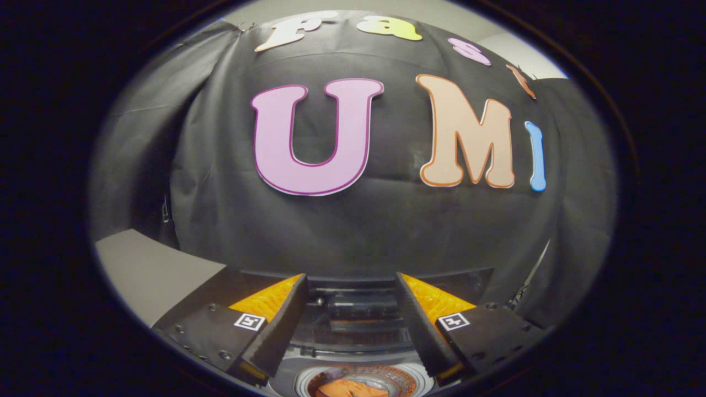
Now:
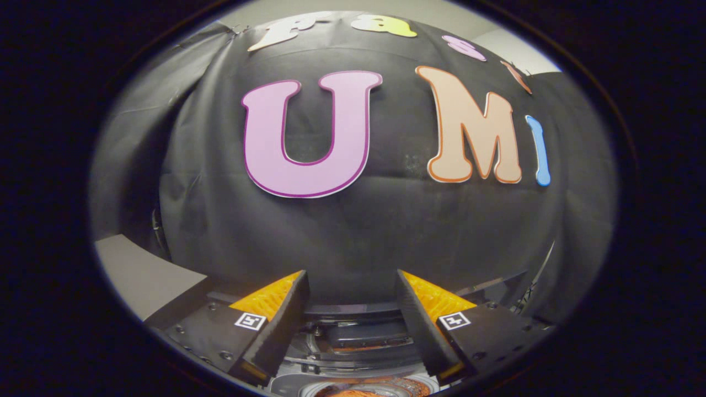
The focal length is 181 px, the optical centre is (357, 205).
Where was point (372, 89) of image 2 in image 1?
[373, 97]
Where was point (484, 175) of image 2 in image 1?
[475, 180]
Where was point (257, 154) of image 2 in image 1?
[266, 154]
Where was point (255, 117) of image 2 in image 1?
[264, 120]
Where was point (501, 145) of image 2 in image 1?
[494, 152]
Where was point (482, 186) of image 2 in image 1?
[474, 190]
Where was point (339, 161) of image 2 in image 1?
[341, 163]
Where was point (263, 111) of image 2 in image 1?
[272, 114]
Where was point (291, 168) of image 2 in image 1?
[298, 168]
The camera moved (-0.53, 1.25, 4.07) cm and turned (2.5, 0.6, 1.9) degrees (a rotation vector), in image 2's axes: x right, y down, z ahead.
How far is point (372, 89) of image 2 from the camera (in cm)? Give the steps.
Match in image 1: (373, 97)
Lens distortion: too large to triangulate
Depth ~ 27.5 cm
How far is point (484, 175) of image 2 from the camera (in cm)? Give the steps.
Match in image 1: (475, 180)
Lens distortion: too large to triangulate
Depth ~ 31.5 cm
